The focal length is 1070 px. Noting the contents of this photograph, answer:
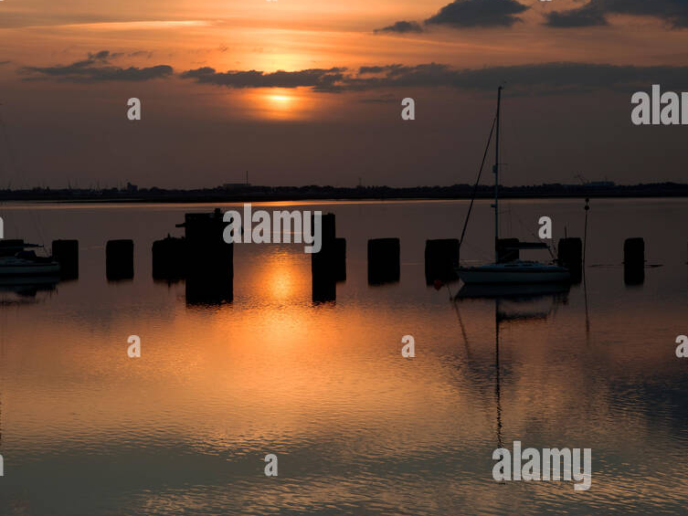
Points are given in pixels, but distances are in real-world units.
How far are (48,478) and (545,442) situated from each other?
10.2 meters

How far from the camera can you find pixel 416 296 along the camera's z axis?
55.9 meters

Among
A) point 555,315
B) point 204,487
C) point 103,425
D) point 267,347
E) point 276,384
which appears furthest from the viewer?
point 555,315

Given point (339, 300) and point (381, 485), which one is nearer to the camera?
point (381, 485)

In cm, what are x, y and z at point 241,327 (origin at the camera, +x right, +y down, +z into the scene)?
(-409, 278, 4257)

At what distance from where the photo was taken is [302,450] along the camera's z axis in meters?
21.3

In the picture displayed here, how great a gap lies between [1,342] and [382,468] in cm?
2117

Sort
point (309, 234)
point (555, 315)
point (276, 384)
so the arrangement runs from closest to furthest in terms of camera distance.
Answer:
point (276, 384) → point (555, 315) → point (309, 234)

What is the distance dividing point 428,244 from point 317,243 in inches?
288

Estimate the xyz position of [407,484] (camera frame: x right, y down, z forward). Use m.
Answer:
(1.10, 3.99, 18.91)

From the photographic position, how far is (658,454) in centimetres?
2140

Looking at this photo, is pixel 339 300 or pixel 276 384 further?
pixel 339 300

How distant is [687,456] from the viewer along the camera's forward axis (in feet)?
69.7

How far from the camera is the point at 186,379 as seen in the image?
29949 millimetres

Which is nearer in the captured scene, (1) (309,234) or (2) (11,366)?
(2) (11,366)

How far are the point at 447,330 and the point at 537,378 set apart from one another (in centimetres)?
1110

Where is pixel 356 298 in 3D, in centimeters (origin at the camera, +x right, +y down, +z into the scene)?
(64, 207, 5518)

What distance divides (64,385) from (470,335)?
1724cm

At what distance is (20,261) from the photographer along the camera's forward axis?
59.2 m

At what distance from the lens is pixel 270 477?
19.3 m

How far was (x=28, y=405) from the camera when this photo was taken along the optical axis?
2561 centimetres

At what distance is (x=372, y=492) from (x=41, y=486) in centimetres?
575

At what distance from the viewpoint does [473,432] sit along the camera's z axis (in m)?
23.6
